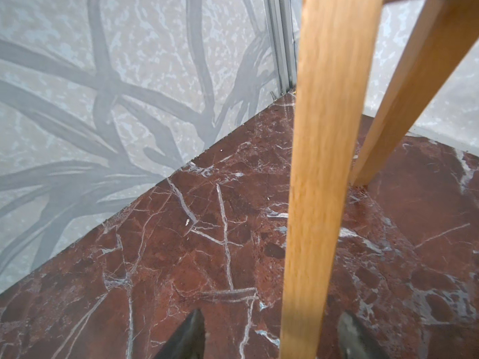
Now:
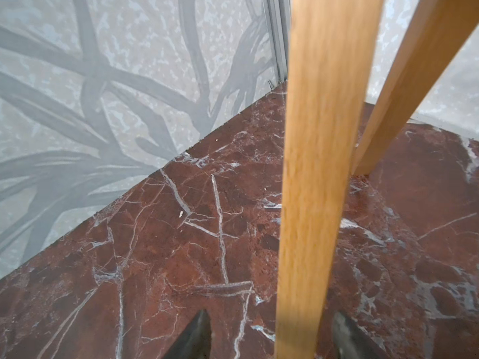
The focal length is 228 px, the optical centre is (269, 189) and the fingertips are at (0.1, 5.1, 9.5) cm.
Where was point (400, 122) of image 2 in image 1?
[398, 134]
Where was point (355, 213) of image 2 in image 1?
[355, 222]
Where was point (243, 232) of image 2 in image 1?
[247, 240]
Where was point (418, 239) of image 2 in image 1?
[414, 248]
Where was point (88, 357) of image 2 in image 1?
out of view
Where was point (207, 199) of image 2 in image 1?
[213, 207]
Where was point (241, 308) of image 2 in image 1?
[246, 314]
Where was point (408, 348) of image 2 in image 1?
[404, 352]
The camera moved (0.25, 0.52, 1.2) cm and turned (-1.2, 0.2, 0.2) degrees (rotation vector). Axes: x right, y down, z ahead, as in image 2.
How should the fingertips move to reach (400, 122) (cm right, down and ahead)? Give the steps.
Same point in image 1: (398, 134)
Lens distortion: small, but non-square pixels can throw off triangulation
Estimated depth ≈ 14.4 cm
Right of the camera ≈ 8.3 cm
Down from the camera ≈ -4.0 cm
From the fingertips = (right, down, depth) − fingertips = (8.3, -4.0, 14.4) − (0.1, 5.1, 9.5) = (8.2, -9.1, 4.9) cm
Between the fingers? no
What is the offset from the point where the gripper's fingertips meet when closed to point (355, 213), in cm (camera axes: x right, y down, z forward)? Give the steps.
Same point in image 1: (355, 222)
Lens distortion: small
Corrected for the turn = (355, 222) rotated by (1.2, -0.2, -0.2) degrees = (354, 217)
Parallax in y = 217 − 213 = 4 px, too small to triangulate
Estimated depth ≈ 23.0 cm
Right of the camera = (x − centre x) × depth / focal length = (355 − 269) × 23.0 / 228 = 8.7 cm
Down from the camera = (y − centre y) × depth / focal length = (213 − 189) × 23.0 / 228 = 2.4 cm
From the fingertips = (right, down, depth) − fingertips = (8.7, 2.4, 23.0) − (0.1, 5.1, 9.5) = (8.6, -2.7, 13.5) cm
Between the fingers? no
